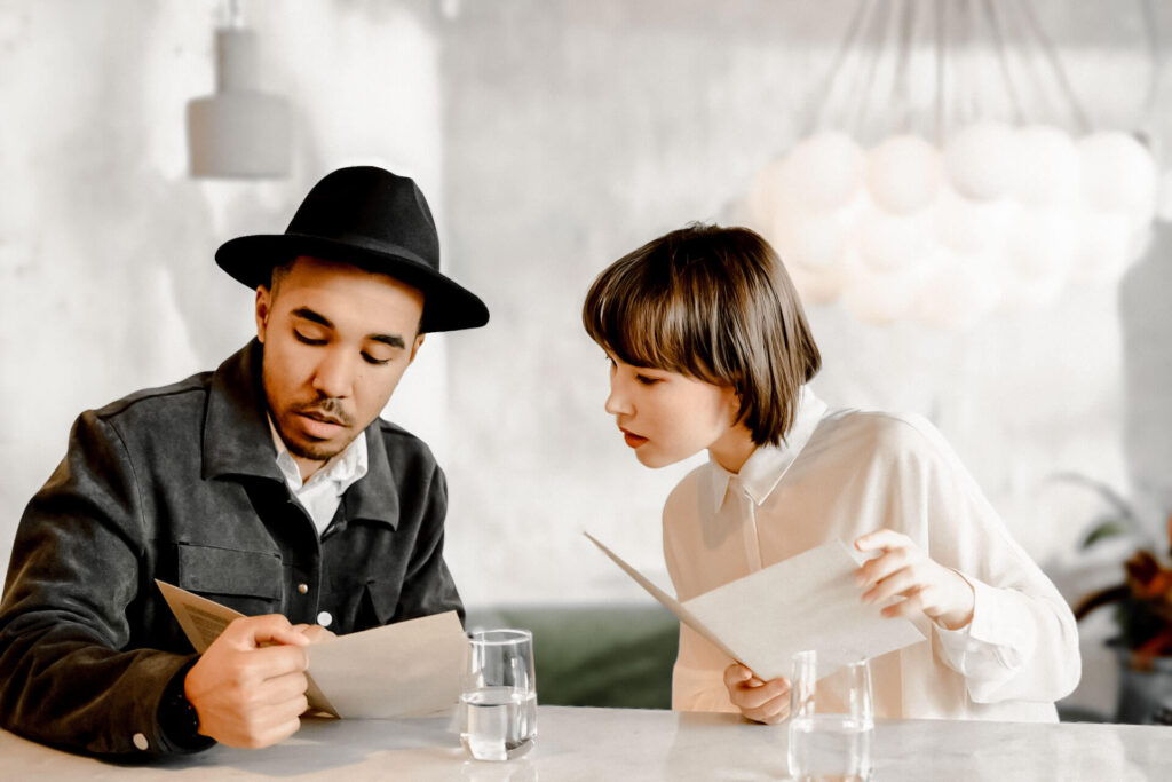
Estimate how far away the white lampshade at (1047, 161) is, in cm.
303.5
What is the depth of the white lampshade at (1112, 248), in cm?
304.3
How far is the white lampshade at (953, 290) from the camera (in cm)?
308.0
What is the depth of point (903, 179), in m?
3.010
